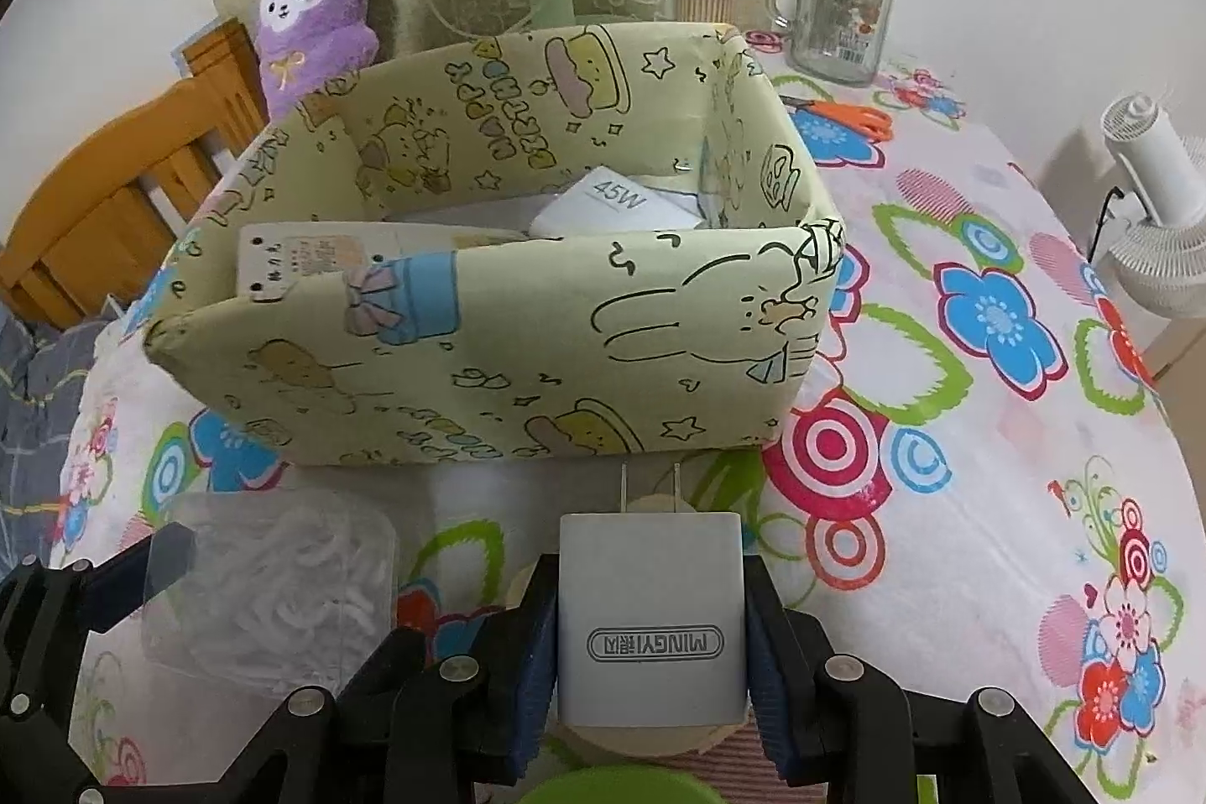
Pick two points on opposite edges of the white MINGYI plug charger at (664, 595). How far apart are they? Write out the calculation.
Physical span ≈ 3.7 cm
Opposite edges: (559, 597), (743, 594)
Span in the image = √((743 - 559)² + (597 - 594)²) = 184 px
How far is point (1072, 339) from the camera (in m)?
0.206
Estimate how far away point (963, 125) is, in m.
0.310
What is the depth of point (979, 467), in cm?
17.6
